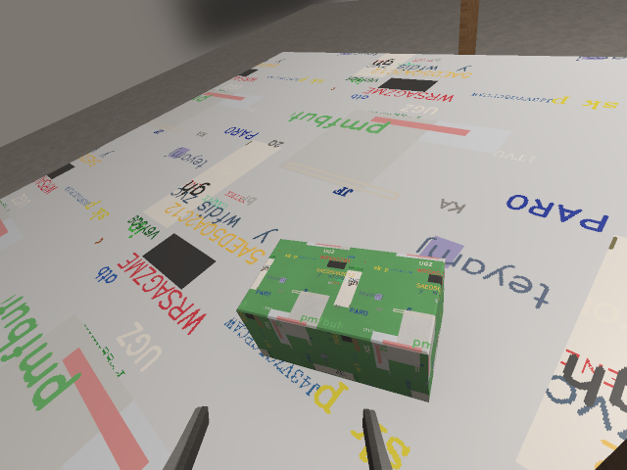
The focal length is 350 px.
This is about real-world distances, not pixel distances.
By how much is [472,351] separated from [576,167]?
0.185 metres

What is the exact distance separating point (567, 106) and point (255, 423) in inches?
15.12

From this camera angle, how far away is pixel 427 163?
0.317 metres

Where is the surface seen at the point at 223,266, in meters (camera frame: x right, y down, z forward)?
(-0.070, 0.025, 0.274)

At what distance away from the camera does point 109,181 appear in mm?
437

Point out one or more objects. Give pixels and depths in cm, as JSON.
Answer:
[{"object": "box", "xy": [350, 313], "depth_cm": 16.1}]

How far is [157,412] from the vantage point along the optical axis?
19.6cm

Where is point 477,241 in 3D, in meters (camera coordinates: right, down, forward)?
(0.111, 0.004, 0.237)

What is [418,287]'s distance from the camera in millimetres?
163

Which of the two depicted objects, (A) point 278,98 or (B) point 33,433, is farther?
(A) point 278,98

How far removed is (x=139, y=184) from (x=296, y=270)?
12.11 inches

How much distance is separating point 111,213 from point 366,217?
27.6cm

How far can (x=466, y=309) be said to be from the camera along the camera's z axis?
0.201 m

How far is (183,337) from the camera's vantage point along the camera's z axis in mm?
231

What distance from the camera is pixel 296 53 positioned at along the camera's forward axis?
69.2 centimetres

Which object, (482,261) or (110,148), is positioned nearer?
(482,261)

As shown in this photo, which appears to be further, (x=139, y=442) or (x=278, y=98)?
(x=278, y=98)

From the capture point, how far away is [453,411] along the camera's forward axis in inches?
6.46
